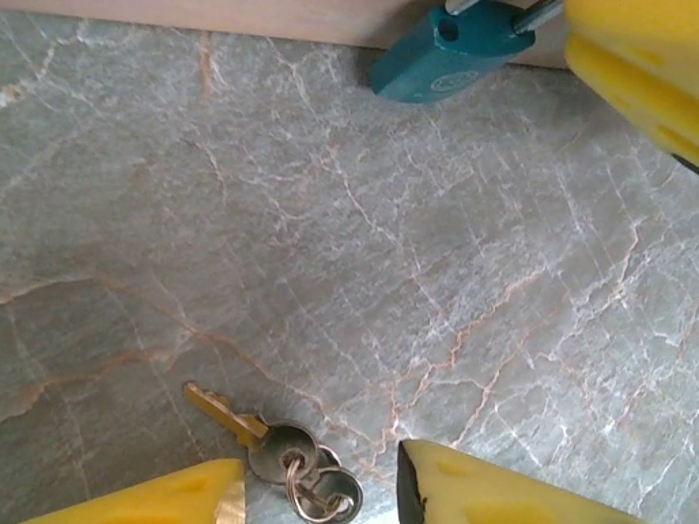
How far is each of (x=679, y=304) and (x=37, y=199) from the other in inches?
7.31

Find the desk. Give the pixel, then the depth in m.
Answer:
(90,217), 0.096 m

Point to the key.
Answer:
[222,415]

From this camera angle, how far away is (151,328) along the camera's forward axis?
9.9 centimetres

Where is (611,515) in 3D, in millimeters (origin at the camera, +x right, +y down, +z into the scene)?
(32, 31, 67)

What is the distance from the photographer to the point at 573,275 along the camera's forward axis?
156mm

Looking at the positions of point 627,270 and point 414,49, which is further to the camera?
point 627,270

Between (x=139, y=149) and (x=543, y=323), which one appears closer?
(x=139, y=149)

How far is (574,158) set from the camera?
0.160 metres

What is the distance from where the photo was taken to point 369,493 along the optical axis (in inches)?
4.67

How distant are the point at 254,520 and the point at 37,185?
0.077 m

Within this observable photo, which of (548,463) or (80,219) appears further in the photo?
(548,463)

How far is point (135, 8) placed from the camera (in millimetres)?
99

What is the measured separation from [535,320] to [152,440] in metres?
0.102

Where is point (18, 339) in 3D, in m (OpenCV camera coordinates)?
(-0.057, 0.013, 0.088)

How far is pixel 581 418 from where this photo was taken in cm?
15.3

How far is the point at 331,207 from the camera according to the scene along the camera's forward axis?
0.394 feet

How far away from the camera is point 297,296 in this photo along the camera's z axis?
114 millimetres

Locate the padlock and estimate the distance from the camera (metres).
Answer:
(449,55), 0.107 metres

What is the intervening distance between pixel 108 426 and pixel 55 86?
0.063 meters
